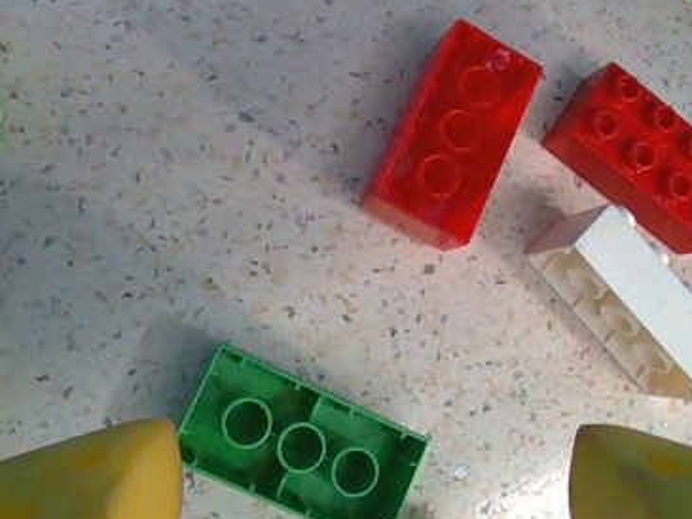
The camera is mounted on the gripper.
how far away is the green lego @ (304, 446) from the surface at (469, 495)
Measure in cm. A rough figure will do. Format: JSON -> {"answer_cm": 6}
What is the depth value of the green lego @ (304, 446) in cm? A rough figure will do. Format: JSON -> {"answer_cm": 21}
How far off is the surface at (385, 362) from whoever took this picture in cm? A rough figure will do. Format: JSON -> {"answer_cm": 23}
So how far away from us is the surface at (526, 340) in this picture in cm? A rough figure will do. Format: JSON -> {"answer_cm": 24}
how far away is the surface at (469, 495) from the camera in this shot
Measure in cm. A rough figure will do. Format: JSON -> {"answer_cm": 23}
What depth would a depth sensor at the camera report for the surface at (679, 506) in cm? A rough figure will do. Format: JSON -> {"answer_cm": 7}
